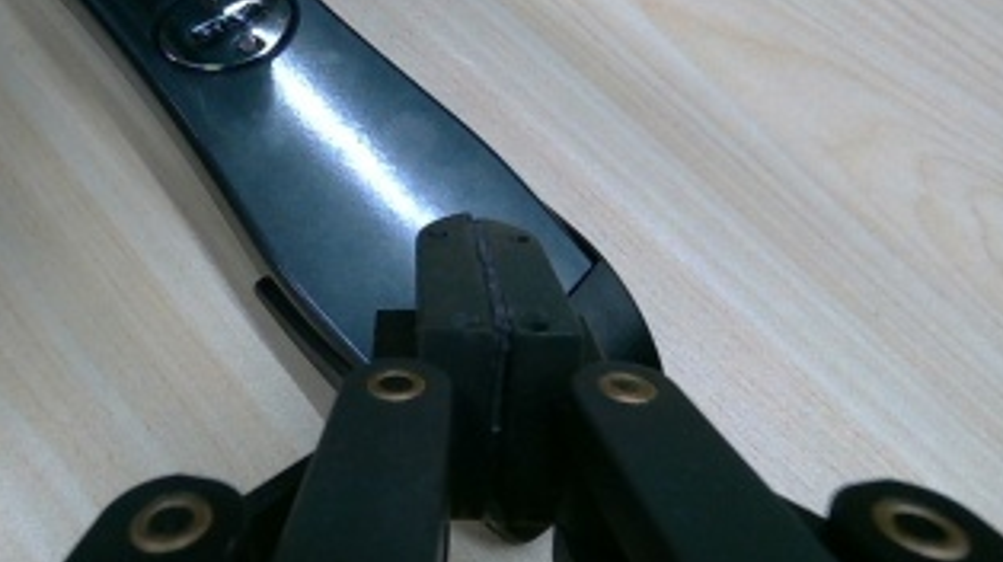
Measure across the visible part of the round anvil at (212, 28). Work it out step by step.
True size ≈ 2.8 cm
Endpoints: (160, 46), (293, 2)
Size in pixels = √((293 − 160)² + (46 − 2)²) = 140 px
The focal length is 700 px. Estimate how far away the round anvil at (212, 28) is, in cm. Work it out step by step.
Distance = focal length × true size ÷ size in pixels = 700 × 2.8 ÷ 140 = 14.0 cm
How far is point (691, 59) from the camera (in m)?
0.17
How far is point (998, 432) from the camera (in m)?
0.13
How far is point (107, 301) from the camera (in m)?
0.12
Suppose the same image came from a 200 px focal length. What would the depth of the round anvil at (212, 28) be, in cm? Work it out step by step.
Distance = focal length × true size ÷ size in pixels = 200 × 2.8 ÷ 140 = 4.0 cm
